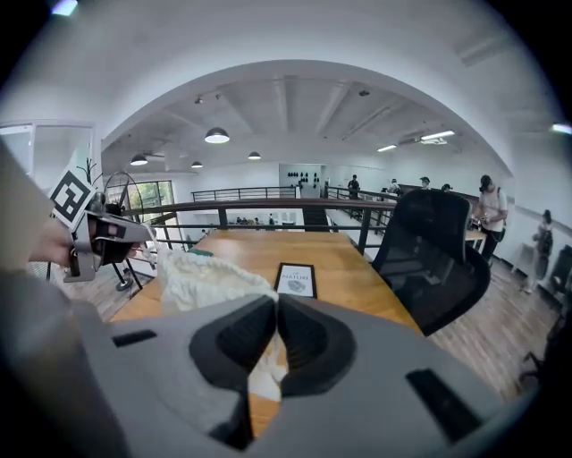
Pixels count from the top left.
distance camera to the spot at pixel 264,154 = 553.2 centimetres.
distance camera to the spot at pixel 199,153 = 534.4 centimetres.
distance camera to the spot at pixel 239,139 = 515.6 centimetres.
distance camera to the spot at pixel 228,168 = 585.8 centimetres.
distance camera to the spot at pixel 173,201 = 567.6 centimetres.
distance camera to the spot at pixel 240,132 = 471.3 centimetres.
